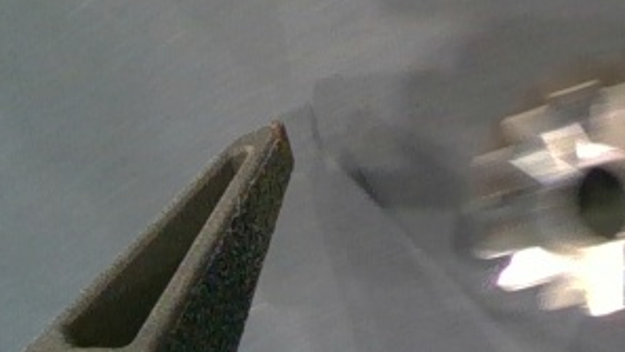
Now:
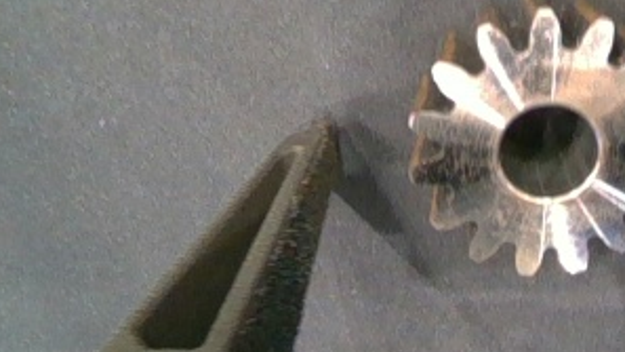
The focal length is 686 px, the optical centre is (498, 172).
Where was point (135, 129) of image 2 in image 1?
hidden
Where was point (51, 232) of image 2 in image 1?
hidden
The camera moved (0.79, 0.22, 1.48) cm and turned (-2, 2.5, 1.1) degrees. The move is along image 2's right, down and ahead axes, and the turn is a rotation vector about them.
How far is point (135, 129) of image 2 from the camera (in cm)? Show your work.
Same point in image 1: hidden, so can't triangulate
Depth by eye ≈ 12.7 cm
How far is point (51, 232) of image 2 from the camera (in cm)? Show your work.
Same point in image 1: hidden, so can't triangulate
Depth by eye ≈ 13.4 cm
